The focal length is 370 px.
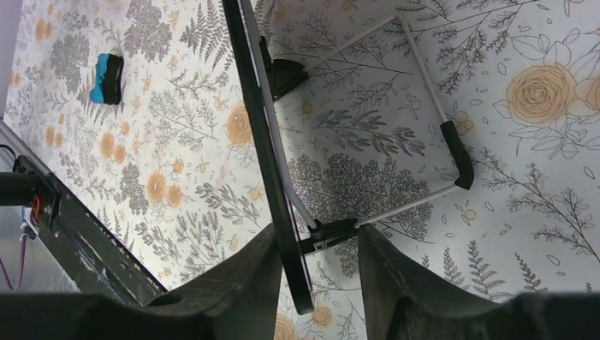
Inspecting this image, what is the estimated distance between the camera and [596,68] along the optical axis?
220 millimetres

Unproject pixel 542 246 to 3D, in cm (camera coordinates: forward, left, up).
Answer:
(23.1, -15.9, -5.0)

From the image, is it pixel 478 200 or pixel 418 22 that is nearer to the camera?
pixel 478 200

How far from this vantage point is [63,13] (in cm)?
69.0

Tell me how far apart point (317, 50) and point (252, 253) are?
0.913 ft

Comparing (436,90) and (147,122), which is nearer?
(436,90)

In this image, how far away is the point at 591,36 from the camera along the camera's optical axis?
22.3 centimetres

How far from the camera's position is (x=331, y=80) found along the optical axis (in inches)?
13.30

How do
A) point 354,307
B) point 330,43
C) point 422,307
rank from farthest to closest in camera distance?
point 330,43
point 354,307
point 422,307

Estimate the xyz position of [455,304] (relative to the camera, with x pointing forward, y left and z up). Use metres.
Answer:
(0.073, -0.032, -0.027)

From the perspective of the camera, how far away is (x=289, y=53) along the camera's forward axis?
0.37 meters

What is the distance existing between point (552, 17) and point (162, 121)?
1.412ft

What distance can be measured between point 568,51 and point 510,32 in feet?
0.13

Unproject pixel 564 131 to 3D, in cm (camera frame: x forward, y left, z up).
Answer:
(22.8, -17.0, 2.5)

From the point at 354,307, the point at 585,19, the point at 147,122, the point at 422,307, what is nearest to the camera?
the point at 422,307

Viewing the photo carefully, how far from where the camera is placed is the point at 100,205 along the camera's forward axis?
0.58 metres

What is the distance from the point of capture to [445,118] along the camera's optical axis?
0.890ft

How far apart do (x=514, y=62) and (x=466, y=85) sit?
34mm

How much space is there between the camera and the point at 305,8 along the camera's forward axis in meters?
0.36

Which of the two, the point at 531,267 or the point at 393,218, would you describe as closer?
the point at 531,267

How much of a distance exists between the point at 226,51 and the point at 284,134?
13.0 centimetres

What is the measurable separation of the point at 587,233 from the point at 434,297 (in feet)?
0.68

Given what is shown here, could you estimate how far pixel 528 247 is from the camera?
23.6 cm
